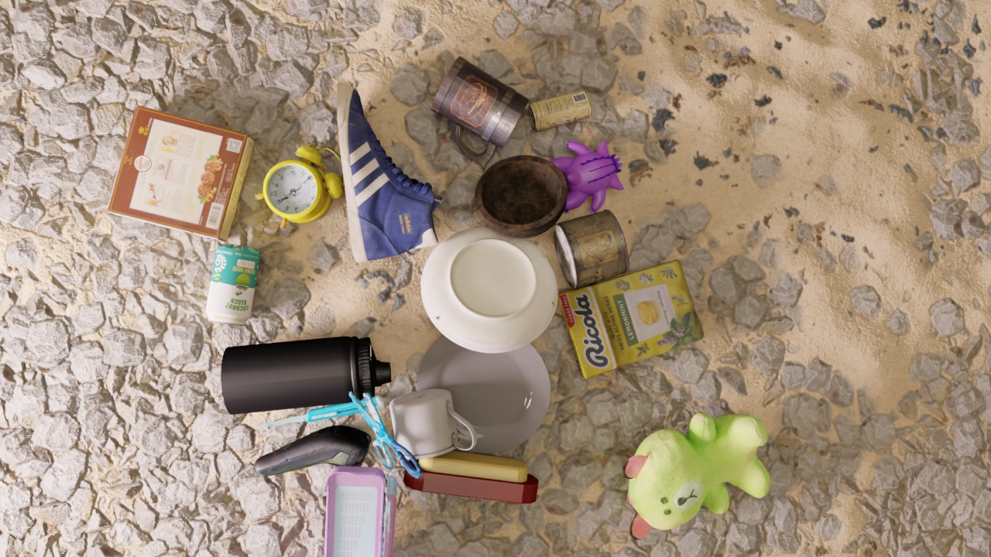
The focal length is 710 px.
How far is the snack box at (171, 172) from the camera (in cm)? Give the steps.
Edge pixels: (121, 157), (241, 190)
True size ≈ 16.2 cm
Apparent size = sqrt((241 - 121)^2 + (190 - 157)^2) = 124 px
Distance = focal length * true size / apparent size = 710 * 16.2 / 124 = 92.8 cm
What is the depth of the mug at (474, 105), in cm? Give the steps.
Edge pixels: (438, 89), (511, 134)
True size ≈ 11.5 cm
Apparent size = sqrt((511 - 438)^2 + (134 - 89)^2) = 86 px
Distance = focal length * true size / apparent size = 710 * 11.5 / 86 = 94.9 cm
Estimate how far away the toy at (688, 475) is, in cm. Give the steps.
Edge pixels: (628, 482), (768, 438)
True size ≈ 19.5 cm
Apparent size = sqrt((768 - 628)^2 + (482 - 438)^2) = 147 px
Distance = focal length * true size / apparent size = 710 * 19.5 / 147 = 94.2 cm
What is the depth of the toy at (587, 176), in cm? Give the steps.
Edge pixels: (552, 162), (621, 162)
True size ≈ 9.4 cm
Apparent size = 621 - 552 = 69 px
Distance = focal length * true size / apparent size = 710 * 9.4 / 69 = 96.7 cm
